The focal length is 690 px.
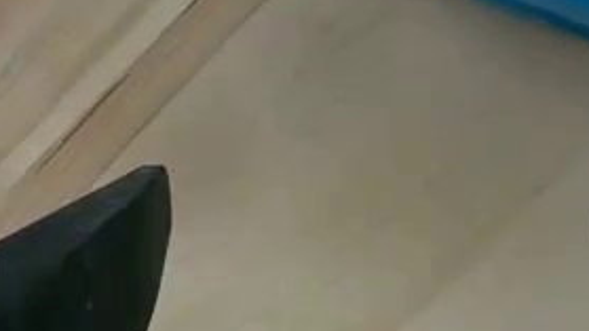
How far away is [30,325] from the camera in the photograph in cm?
7.0

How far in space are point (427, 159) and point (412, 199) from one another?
0.39 inches

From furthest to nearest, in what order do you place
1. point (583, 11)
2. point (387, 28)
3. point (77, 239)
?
point (387, 28) → point (583, 11) → point (77, 239)

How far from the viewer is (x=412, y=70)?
15.5 centimetres

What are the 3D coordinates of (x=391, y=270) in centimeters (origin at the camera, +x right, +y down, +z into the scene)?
(2.3, 2.4, 16.4)

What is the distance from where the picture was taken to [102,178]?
16.4cm

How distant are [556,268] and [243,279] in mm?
74

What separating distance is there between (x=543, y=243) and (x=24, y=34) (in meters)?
0.13

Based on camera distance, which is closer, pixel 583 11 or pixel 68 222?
pixel 68 222

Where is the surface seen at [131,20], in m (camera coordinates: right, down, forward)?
(-0.037, -0.034, 0.157)

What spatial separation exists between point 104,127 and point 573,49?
0.11m

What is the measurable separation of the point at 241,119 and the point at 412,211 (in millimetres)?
45

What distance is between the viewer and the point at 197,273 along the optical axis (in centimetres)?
16.6

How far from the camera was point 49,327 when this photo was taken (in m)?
0.07

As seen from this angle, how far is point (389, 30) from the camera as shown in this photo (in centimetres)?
15.4

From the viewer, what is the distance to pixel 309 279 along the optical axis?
16.5 cm

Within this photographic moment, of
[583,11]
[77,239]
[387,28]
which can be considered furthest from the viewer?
[387,28]

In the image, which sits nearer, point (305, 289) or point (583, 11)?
point (583, 11)

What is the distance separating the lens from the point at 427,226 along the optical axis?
0.530 feet

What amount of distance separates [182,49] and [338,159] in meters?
0.04

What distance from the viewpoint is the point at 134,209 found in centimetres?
9.3

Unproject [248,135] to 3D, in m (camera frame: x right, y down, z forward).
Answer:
(-0.011, -0.007, 0.160)
